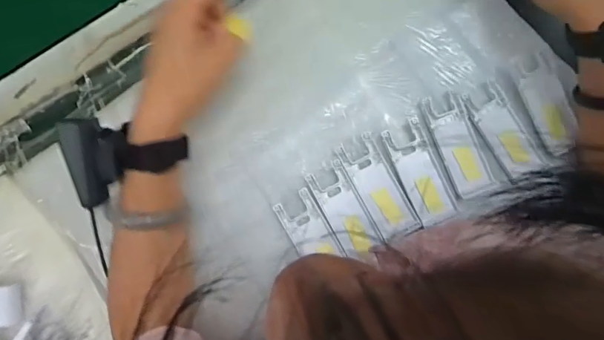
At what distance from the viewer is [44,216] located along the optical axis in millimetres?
447

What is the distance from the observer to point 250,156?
472 mm

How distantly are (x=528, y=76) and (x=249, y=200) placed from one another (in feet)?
0.99

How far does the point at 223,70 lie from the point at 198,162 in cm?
11.6

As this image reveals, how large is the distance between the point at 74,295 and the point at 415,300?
1.060 ft

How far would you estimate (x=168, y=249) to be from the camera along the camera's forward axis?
1.262ft

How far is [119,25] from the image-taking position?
479 mm

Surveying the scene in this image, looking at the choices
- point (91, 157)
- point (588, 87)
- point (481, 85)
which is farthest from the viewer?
point (481, 85)

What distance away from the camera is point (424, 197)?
1.474 ft

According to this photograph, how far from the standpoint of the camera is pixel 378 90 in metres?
0.46

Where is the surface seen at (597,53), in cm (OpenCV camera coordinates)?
(24.7, -9.8, 38.3)

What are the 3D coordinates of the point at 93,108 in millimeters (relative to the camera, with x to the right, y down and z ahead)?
(-212, -63, 467)

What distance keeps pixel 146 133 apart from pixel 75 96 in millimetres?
160

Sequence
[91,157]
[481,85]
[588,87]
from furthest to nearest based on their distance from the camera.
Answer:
[481,85], [588,87], [91,157]

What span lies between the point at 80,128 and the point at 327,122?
0.741 ft

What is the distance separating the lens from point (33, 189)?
45.3 cm

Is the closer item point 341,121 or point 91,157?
point 91,157

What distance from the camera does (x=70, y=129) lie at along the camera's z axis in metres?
0.34

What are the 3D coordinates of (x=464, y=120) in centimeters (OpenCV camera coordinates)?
(16.2, -4.9, 45.8)

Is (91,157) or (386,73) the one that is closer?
(91,157)

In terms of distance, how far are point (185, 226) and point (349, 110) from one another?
0.19 meters

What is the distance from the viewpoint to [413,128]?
454 mm
